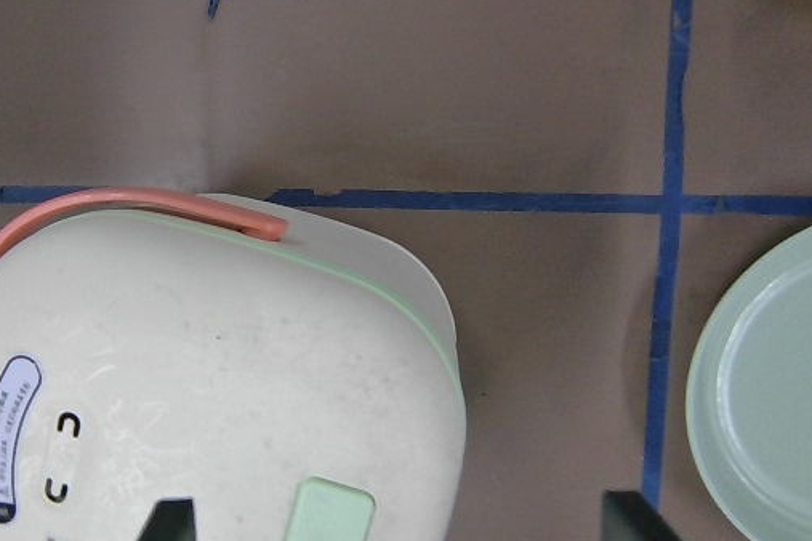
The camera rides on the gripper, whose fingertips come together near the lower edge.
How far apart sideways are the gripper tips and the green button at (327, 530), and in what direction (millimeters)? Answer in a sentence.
The horizontal offset in the image from the tool tip to the green button at (327, 530) is 17 millimeters to the left.
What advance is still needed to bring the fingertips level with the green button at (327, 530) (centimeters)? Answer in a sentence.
Moving straight along its axis, the tool tip reaches the level of the green button at (327, 530) after 8.1 centimeters.
